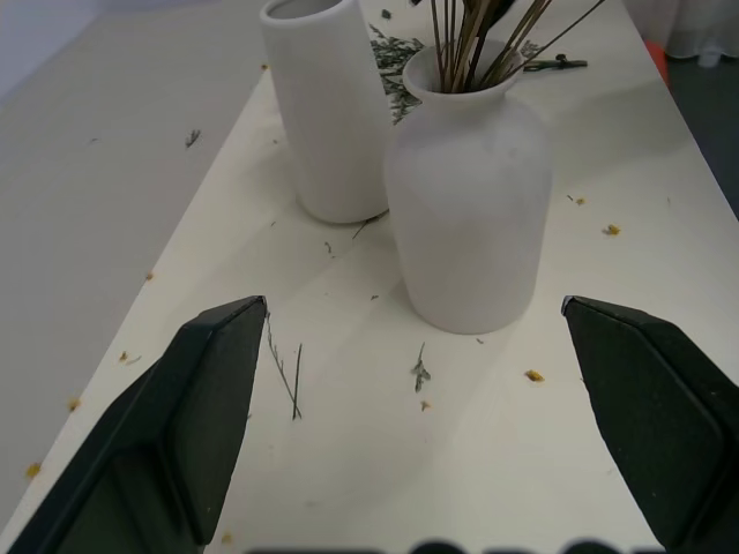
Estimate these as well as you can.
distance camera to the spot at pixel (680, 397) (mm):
66
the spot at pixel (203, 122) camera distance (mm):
469
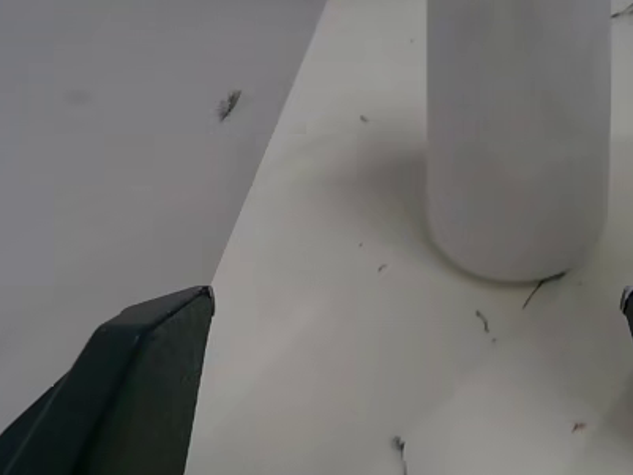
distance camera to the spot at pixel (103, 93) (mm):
455
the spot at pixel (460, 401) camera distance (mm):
239
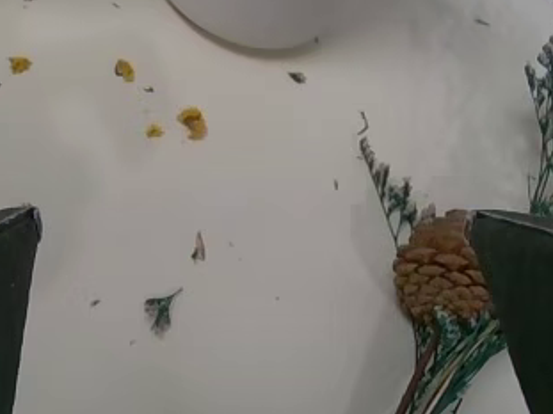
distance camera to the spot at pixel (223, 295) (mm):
227
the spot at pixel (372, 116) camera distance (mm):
291
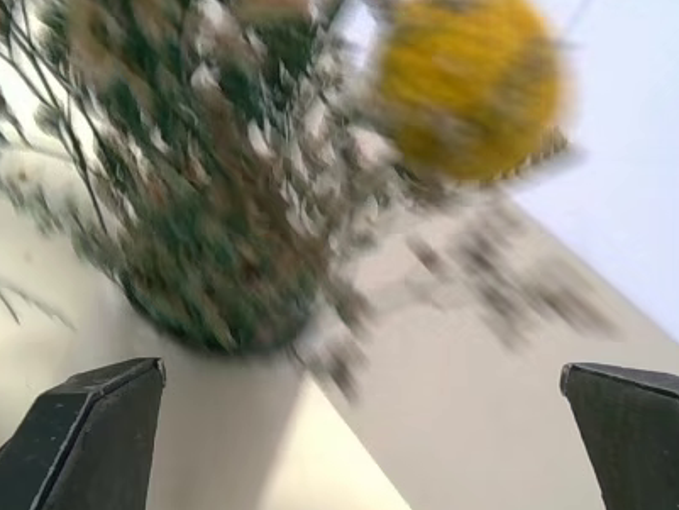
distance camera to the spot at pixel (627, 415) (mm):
87
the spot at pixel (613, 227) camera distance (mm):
633
